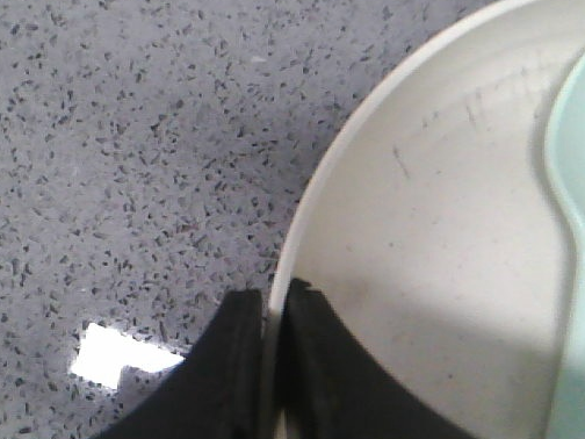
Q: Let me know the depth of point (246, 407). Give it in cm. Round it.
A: 8 centimetres
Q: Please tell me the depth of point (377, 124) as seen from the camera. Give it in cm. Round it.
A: 15 centimetres
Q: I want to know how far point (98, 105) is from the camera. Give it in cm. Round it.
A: 17 centimetres
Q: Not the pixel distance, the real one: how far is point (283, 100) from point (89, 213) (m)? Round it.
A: 0.07 metres
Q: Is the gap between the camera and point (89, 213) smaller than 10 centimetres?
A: no
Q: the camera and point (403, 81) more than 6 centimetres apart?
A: yes
